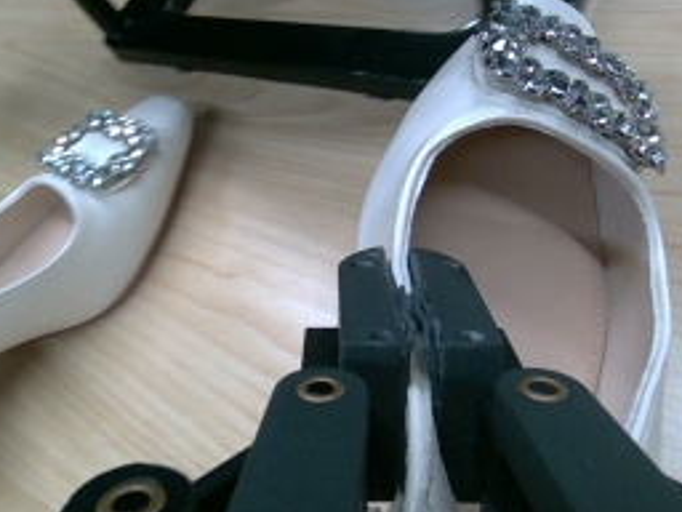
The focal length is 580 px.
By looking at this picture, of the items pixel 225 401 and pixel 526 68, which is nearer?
pixel 526 68

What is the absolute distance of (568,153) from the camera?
0.524ft

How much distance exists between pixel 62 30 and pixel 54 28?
0.01 metres

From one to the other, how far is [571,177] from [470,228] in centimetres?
3.1

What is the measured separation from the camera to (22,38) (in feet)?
1.39

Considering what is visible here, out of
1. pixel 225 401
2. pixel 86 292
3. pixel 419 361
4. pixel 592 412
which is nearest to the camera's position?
pixel 592 412

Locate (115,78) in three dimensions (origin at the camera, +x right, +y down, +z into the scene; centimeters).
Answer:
(-13.6, -10.7, 35.4)

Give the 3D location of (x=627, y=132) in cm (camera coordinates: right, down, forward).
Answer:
(7.0, -3.0, 14.0)

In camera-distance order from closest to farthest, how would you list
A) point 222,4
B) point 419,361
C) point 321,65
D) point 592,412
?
point 592,412
point 419,361
point 321,65
point 222,4

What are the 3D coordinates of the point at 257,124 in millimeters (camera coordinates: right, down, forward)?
(-41, -65, 287)

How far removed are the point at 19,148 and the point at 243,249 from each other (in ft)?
0.65

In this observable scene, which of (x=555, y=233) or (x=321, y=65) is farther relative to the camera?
(x=321, y=65)

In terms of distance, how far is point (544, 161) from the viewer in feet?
0.53

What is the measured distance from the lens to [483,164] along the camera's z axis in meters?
0.16

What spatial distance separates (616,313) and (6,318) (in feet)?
0.72

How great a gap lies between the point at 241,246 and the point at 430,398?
7.15 inches

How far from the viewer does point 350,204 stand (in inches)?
9.54

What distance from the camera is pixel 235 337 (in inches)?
9.20

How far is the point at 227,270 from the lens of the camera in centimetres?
25.1

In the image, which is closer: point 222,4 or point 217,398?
point 217,398

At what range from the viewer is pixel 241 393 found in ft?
0.72

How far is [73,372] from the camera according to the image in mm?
259

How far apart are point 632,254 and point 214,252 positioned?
0.558 feet
